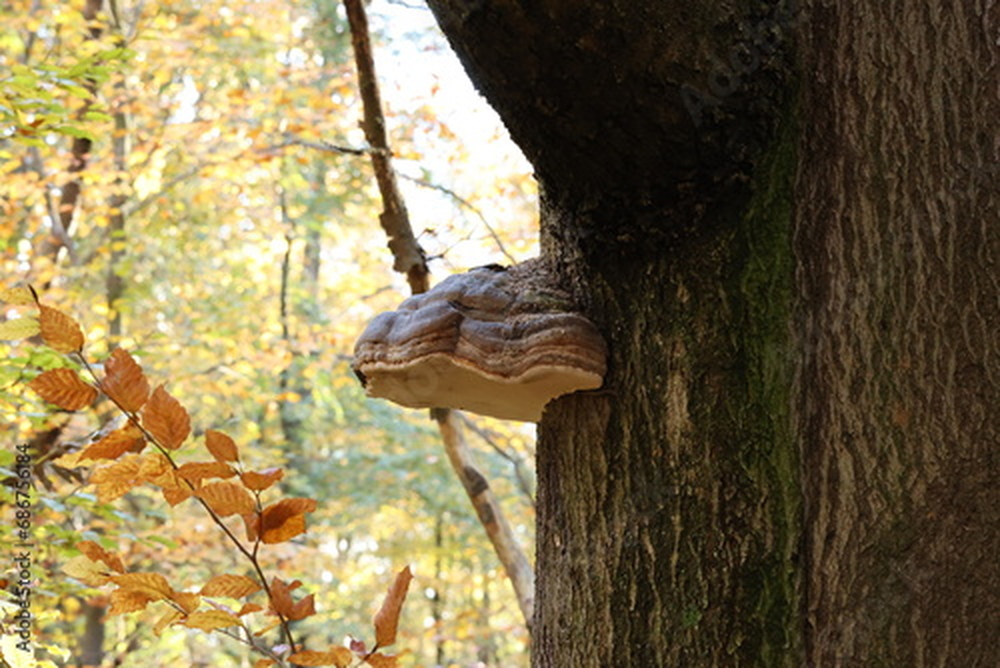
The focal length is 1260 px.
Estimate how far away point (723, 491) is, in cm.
98.4
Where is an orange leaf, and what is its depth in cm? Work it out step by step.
Location: (393, 609)
Endpoints: (381, 647), (407, 567)
Size in pixels = sqrt((407 - 381)^2 + (647 - 567)^2) = 84 px
Actual size ≈ 7.4 cm
Distance = focal length * actual size / size in pixels = 1260 * 7.4 / 84 = 111.0 cm
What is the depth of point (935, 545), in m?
0.92
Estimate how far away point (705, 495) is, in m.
0.99
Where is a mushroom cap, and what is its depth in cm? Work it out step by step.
Location: (483, 347)
Endpoints: (355, 355), (603, 339)
Size in pixels = sqrt((603 - 355)^2 + (355 - 339)^2) = 249 px
Actual size ≈ 20.9 cm
Distance = focal length * actual size / size in pixels = 1260 * 20.9 / 249 = 105.8 cm
